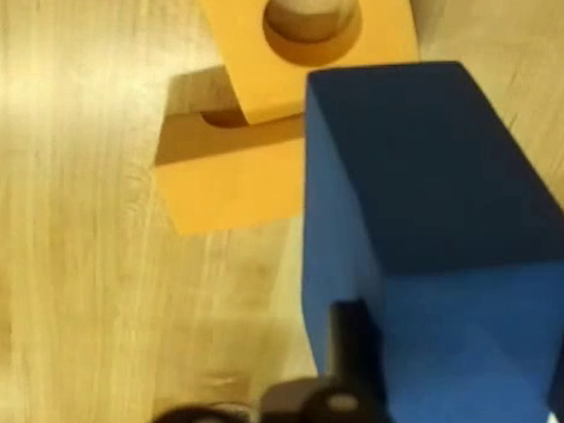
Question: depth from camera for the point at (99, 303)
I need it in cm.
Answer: 46.4

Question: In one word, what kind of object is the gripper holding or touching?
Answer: Block

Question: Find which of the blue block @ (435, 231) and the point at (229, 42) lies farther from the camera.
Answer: point at (229, 42)

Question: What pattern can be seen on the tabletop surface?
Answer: The tabletop has a light wood-grain pattern.

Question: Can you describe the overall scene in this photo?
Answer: A large blue block fills much of the right side, close to the camera, with dark gripper parts along the bottom edge. Behind it, yellow-orange block shapes with rounded cutouts rest on a pale wooden surface.

